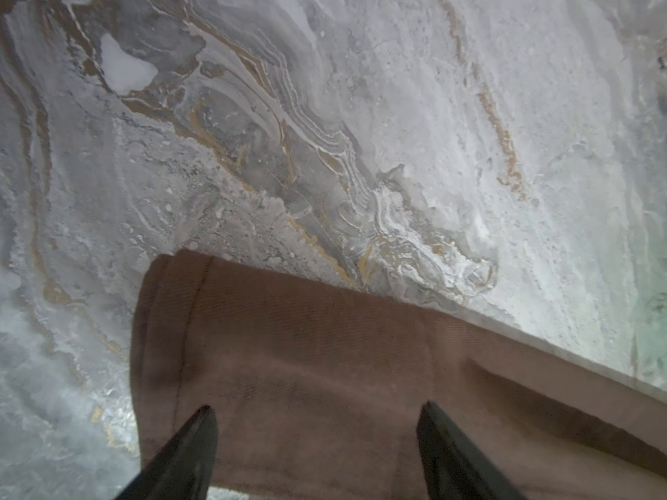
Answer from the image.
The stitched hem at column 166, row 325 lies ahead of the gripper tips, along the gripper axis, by 36 millimeters.
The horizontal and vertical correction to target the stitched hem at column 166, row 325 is 63 millimeters to the left and 9 millimeters up.
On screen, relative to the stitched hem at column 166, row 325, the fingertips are lower.
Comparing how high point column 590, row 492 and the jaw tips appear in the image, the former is lower.
